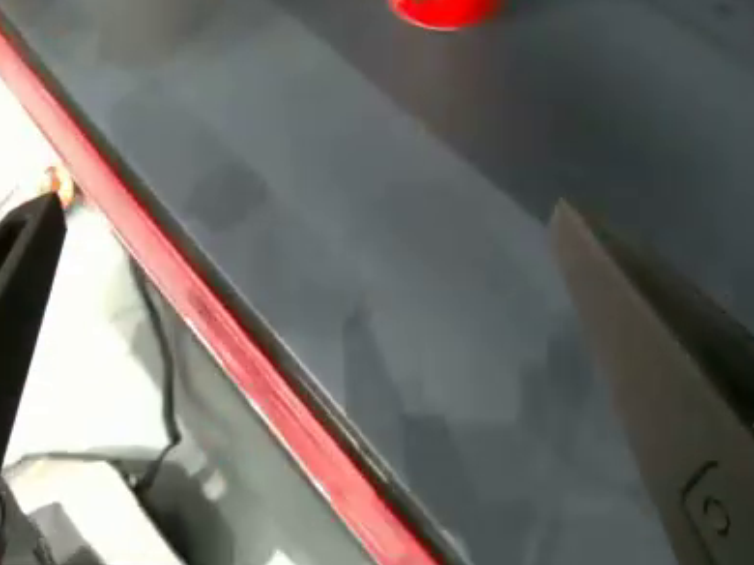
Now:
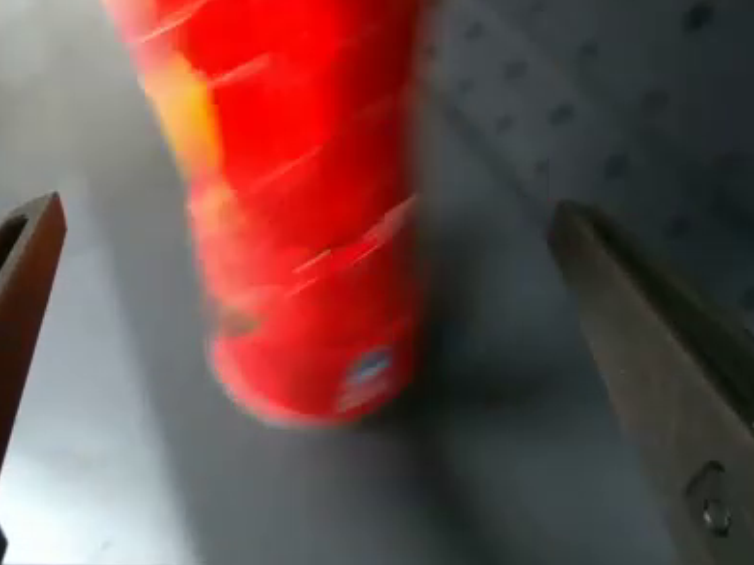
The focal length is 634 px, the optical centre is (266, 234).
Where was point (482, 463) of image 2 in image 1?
[513, 21]
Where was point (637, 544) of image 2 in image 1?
[592, 28]
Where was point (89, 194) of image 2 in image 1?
out of view
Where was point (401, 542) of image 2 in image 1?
[488, 64]
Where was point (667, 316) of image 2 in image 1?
on the gripper
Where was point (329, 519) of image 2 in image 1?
[451, 67]
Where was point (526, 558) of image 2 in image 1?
[546, 50]
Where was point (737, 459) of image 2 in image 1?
on the gripper
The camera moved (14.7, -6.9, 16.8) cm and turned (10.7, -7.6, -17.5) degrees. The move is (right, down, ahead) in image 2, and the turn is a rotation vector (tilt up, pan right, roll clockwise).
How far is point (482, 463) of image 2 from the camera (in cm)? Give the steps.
In image 1: (513, 21)
Lens distortion: small
Corrected for the turn = (513, 21) rotated by (-10.7, 7.6, 17.5) degrees = (642, 233)
Disparity in y = 233 − 463 = -230 px
Pixels from centre = 233 − 234 = -1 px
Depth = (focal length × move down − pixels from centre × move ahead) ÷ disparity = (634 × (-6.9) − (-1) × 16.8) ÷ (-230) = (-4374.6 − (-16.8)) ÷ (-230) = -4357.8 ÷ (-230) = 18.9 cm
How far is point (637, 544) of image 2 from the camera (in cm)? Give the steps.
In image 1: (592, 28)
Lens distortion: small
Corrected for the turn = (592, 28) rotated by (-10.7, 7.6, 17.5) degrees = (727, 264)
Disparity in y = 264 − 544 = -280 px
Pixels from centre = 264 − 234 = 30 px
Depth = (focal length × move down − pixels from centre × move ahead) ÷ disparity = (634 × (-6.9) − 30 × 16.8) ÷ (-280) = (-4374.6 − 504) ÷ (-280) = -4878.6 ÷ (-280) = 17.4 cm
